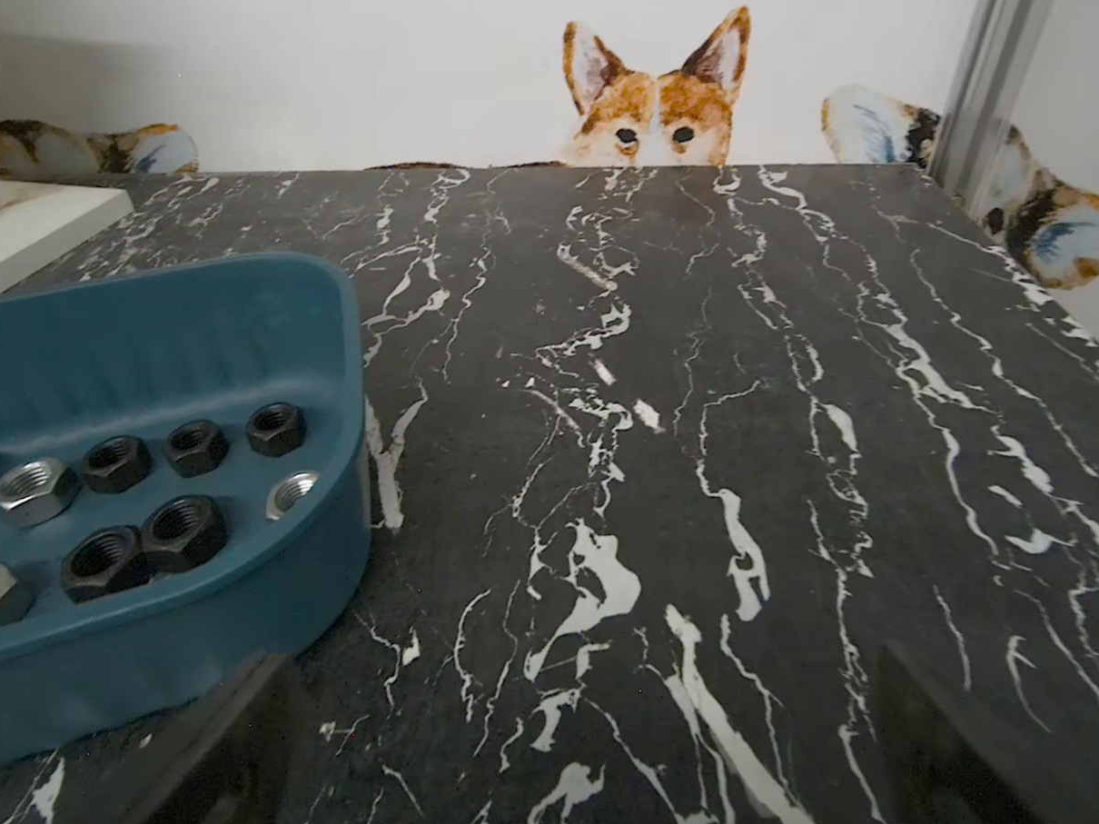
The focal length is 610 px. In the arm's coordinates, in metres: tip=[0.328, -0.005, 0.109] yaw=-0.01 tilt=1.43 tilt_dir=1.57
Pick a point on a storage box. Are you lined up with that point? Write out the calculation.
Storage box: pixel (23, 687)
Spot straight below the gripper: below the picture
Gap right in the picture ≈ -0.151 m
Gap up in the picture ≈ 0.031 m
Picture right, in the arm's axes = (cos(yaw), sin(yaw)) = (cos(-0.01), sin(-0.01)) = (1.000, -0.010)
Picture up, in the arm's axes = (-sin(yaw), cos(yaw)) = (0.010, 1.000)
Move = gap right * picture right + gap up * picture up = -0.151 * (1.000, -0.010) + 0.031 * (0.010, 1.000) = (-0.151, 0.033) m
New position = tip + move = (0.328, -0.005) + (-0.151, 0.033) = (0.177, 0.028) m
Distance to move = sqrt((-0.151)^2 + 0.033^2) = 0.155 m
Lined up (within 0.02 m)? 0.155 >= 0.02, so no
